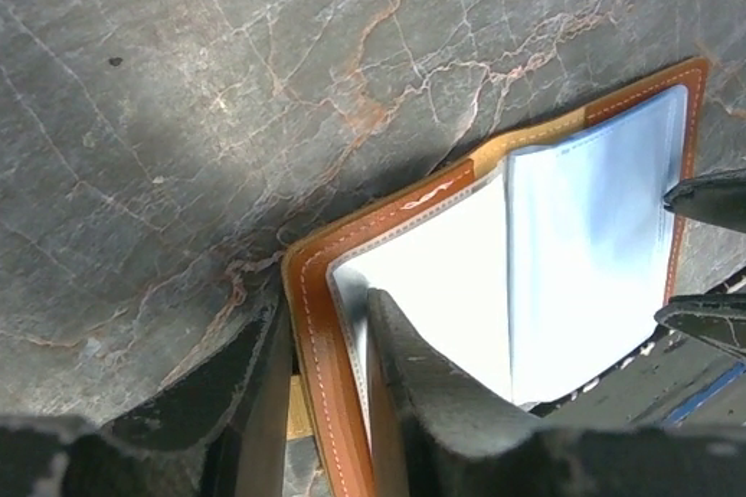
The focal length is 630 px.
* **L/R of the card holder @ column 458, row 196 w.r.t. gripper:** Right.
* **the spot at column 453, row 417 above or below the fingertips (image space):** Below.
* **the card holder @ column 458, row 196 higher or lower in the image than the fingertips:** Higher.
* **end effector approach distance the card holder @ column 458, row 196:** 29 millimeters.
